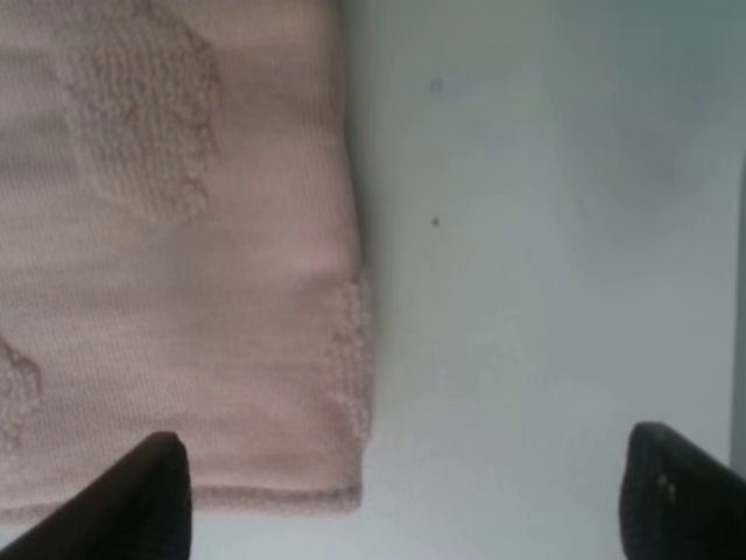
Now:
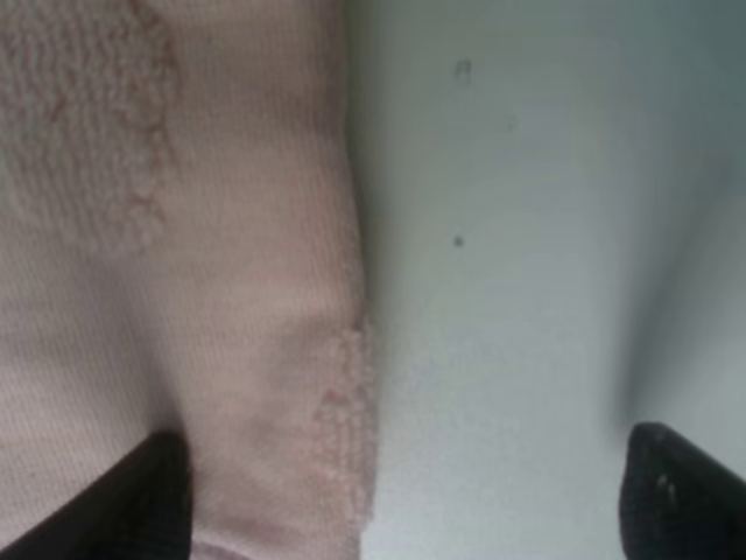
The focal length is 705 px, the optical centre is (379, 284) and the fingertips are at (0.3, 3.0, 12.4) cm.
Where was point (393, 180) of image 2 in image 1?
[383, 176]
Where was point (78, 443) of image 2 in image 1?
[131, 384]
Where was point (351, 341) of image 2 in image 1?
[350, 292]
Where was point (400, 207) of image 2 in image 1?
[389, 198]
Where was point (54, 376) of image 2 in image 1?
[117, 324]
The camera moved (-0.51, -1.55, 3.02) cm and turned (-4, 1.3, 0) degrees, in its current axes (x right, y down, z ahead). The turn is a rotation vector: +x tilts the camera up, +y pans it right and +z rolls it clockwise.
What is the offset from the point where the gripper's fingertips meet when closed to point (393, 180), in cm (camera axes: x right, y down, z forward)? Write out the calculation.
Match in image 1: (383, 176)
Lens distortion: small
Corrected for the turn = (383, 176) rotated by (4, -1.3, 0) degrees = (367, 125)
Parallax in y = 125 − 180 = -55 px
Pixels from centre = 125 − 284 = -159 px
Depth = (focal length × move down − pixels from centre × move ahead) ÷ parallax = (705 × (-1.55) − (-159) × 3.02) ÷ (-55) = (-1092.75 − (-480.18)) ÷ (-55) = -612.57 ÷ (-55) = 11.1 cm
Right of the camera = (x − centre x) × depth ÷ focal length = (393 − 379) × 11.1 ÷ 705 = 0.2 cm
Down from the camera = (y − centre y) × depth ÷ focal length = (180 − 284) × 11.1 ÷ 705 = -1.6 cm
From the fingertips = (right, down, depth) − fingertips = (0.2, -1.6, 11.1) − (0.3, 3.0, 12.4) = (-0.1, -4.6, -1.3) cm
If I closed now, would that point be between the fingertips? no
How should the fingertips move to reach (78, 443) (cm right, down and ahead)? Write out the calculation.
Match in image 1: (131, 384)
Lens distortion: small
Corrected for the turn = (131, 384) rotated by (4, -1.3, 0) degrees = (115, 335)
Parallax in y = 335 − 443 = -108 px
Pixels from centre = 335 − 284 = 51 px
Depth = (focal length × move down − pixels from centre × move ahead) ÷ parallax = (705 × (-1.55) − 51 × 3.02) ÷ (-108) = (-1092.75 − 154.02) ÷ (-108) = -1246.77 ÷ (-108) = 11.5 cm
Right of the camera = (x − centre x) × depth ÷ focal length = (78 − 379) × 11.5 ÷ 705 = -4.9 cm
Down from the camera = (y − centre y) × depth ÷ focal length = (443 − 284) × 11.5 ÷ 705 = 2.6 cm
From the fingertips = (right, down, depth) − fingertips = (-4.9, 2.6, 11.5) − (0.3, 3.0, 12.4) = (-5.2, -0.4, -0.9) cm
If I closed now, would that point be between the fingertips? no
